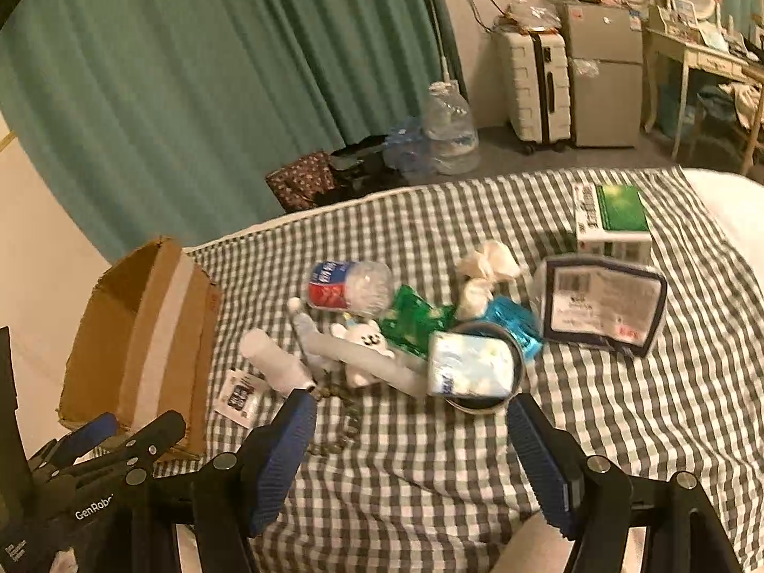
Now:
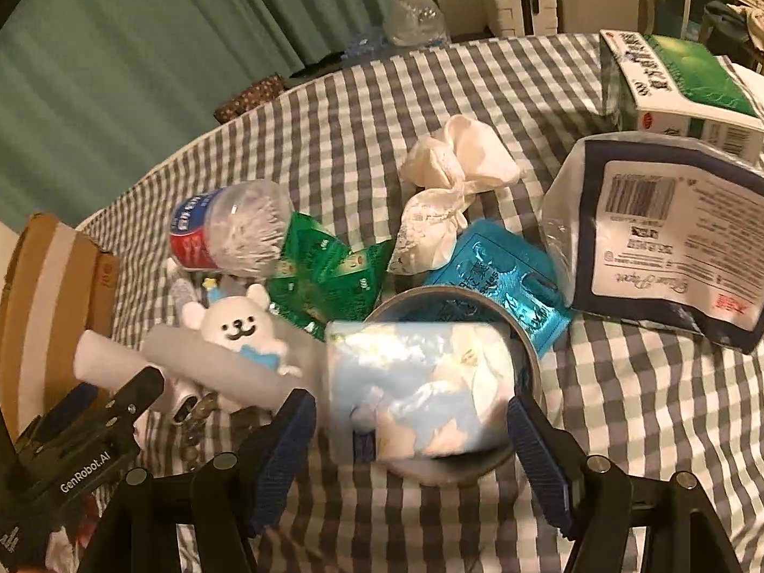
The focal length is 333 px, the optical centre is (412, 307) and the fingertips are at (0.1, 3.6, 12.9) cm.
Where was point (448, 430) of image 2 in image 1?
[484, 382]
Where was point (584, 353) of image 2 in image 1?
[549, 359]
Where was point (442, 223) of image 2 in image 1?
[481, 296]
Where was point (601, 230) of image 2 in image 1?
[555, 299]
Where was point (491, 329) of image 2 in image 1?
[503, 342]
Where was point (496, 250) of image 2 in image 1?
[506, 310]
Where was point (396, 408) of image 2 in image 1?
[462, 369]
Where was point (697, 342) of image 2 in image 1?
[613, 354]
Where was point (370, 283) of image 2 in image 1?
[443, 323]
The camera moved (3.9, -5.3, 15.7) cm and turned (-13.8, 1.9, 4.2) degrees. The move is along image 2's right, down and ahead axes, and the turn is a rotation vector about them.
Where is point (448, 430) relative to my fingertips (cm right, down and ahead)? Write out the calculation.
In image 1: (484, 382)
Lens distortion: small
With the camera's turn undone = (484, 382) rotated by (13.8, -1.9, -4.2) degrees = (473, 296)
Disparity in y = 296 - 430 = -134 px
Pixels from centre = 296 - 307 = -11 px
Depth = (focal length × move down - pixels from centre × move ahead) / disparity = (333 × (-5.3) - (-11) × 15.7) / (-134) = (-1764.9 - (-172.7)) / (-134) = -1592.2 / (-134) = 11.9 cm
Right of the camera ≈ 1.4 cm
Down from the camera ≈ 4.6 cm
Offset = (right, down, depth) - fingertips = (1.4, 4.6, 11.9) - (0.1, 3.6, 12.9) = (1.3, 1.0, -1.0) cm
If I closed now, would that point be between the fingertips? yes
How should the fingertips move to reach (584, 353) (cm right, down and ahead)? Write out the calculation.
In image 1: (549, 359)
Lens distortion: noticeable, but triangulation still works here
With the camera's turn undone = (549, 359) rotated by (13.8, -1.9, -4.2) degrees = (536, 269)
Disparity in y = 269 - 353 = -84 px
Pixels from centre = 269 - 307 = -38 px
Depth = (focal length × move down - pixels from centre × move ahead) / disparity = (333 × (-5.3) - (-38) × 15.7) / (-84) = (-1764.9 - (-596.6)) / (-84) = -1168.3 / (-84) = 13.9 cm
Right of the camera ≈ 8.0 cm
Down from the camera ≈ 2.1 cm
Offset = (right, down, depth) - fingertips = (8.0, 2.1, 13.9) - (0.1, 3.6, 12.9) = (7.9, -1.5, 1.0) cm
If I closed now, would that point be between the fingertips? no
